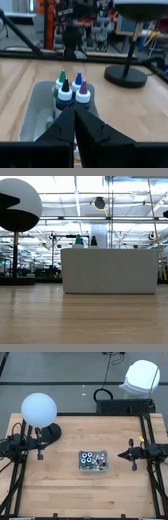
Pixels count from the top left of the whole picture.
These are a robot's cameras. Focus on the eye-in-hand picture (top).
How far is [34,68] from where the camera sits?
0.600 m

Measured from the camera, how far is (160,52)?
4054mm

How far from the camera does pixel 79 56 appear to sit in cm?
73.4

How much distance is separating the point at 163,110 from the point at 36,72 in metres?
0.432

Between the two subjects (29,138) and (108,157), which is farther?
(29,138)

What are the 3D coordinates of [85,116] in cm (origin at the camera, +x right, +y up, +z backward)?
(0.0, -1.8, -8.7)

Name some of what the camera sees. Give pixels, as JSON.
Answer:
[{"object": "tray", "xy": [31, 122]}]

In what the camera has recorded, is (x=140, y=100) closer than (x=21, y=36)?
Yes

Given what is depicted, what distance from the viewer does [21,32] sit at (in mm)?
637

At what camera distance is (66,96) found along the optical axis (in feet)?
0.928

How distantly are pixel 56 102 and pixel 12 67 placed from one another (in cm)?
39.0

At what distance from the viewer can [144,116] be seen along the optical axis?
418 millimetres

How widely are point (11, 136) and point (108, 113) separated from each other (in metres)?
0.244

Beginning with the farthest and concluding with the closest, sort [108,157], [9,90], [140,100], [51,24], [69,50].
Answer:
[51,24]
[69,50]
[140,100]
[9,90]
[108,157]

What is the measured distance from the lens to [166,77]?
64.1cm

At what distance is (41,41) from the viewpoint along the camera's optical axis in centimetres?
267.8

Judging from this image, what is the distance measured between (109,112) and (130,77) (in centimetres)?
20.8

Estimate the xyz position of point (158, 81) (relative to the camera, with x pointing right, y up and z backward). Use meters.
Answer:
(0.277, 0.008, -0.627)
